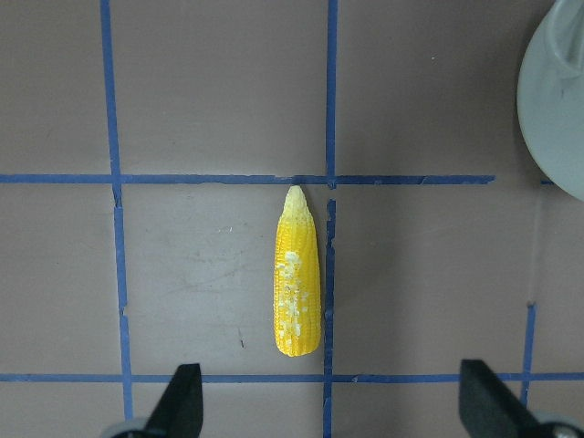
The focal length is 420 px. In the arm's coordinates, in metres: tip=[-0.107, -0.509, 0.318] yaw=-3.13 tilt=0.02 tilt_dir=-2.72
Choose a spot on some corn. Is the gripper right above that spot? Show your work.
Corn: pixel (297, 287)
Spot straight below the gripper: (302, 246)
Error right in the image ~ -0.005 m
Error up in the image ~ -0.043 m
Image right, in the arm's axes = (cos(yaw), sin(yaw)) = (cos(-3.13), sin(-3.13)) = (-1.000, -0.012)
Image up, in the arm's axes = (-sin(yaw), cos(yaw)) = (0.012, -1.000)
Move = error right * image right + error up * image up = -0.005 * (-1.000, -0.012) + (-0.043) * (0.012, -1.000) = (0.004, 0.043) m
New position = tip + move = (-0.107, -0.509) + (0.004, 0.043) = (-0.103, -0.466) m
Distance to move = sqrt(0.004**2 + 0.043**2) = 0.043 m
Lined up (within 0.02 m)? 0.043 >= 0.02, so no
